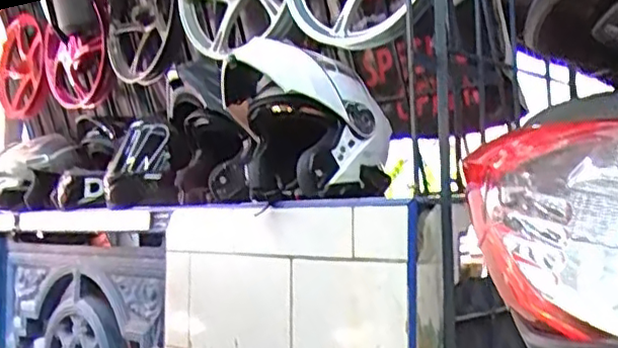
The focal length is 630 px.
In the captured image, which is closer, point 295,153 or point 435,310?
point 435,310

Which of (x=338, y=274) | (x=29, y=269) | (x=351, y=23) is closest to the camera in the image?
(x=338, y=274)

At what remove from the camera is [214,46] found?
1.27 m

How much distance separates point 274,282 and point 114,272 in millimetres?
596

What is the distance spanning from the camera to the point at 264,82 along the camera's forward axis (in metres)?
1.12

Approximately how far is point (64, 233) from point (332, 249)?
1070mm

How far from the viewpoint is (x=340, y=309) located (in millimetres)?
1047

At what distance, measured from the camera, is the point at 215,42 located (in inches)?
50.05

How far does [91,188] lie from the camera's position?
1.64m

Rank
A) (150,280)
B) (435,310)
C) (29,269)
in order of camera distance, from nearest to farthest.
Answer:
1. (435,310)
2. (150,280)
3. (29,269)

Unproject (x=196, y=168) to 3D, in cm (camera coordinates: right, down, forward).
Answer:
(-26.0, -1.3, 146.0)

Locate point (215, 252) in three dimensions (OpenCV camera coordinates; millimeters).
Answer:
(-194, 162, 1312)

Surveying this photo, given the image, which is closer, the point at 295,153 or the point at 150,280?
the point at 295,153

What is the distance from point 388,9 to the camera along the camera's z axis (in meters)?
1.25

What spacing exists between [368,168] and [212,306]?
49.5 cm

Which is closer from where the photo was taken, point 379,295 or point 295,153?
point 379,295

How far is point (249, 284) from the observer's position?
1.27 m

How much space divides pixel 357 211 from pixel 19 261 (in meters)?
1.51

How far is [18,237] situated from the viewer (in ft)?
6.79

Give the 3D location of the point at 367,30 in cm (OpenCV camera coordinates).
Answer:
(11.4, -28.1, 124.5)

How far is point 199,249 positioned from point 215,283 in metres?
0.08

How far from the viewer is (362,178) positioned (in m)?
1.11

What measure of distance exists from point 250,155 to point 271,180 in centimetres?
6.2
